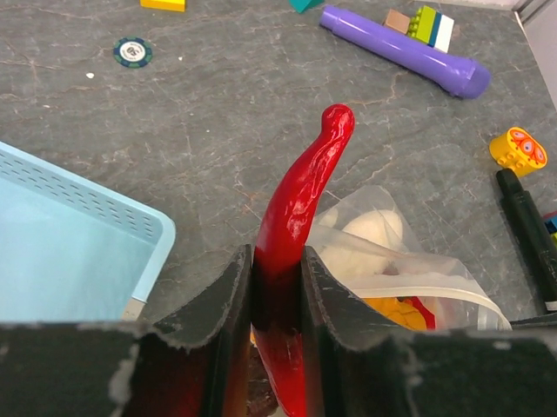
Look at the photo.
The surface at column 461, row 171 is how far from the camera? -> Around 48 centimetres.
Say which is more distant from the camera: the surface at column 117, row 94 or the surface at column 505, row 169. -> The surface at column 505, row 169.
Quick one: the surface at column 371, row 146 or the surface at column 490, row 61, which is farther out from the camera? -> The surface at column 490, row 61.
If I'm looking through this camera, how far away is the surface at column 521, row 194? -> Around 45 centimetres.
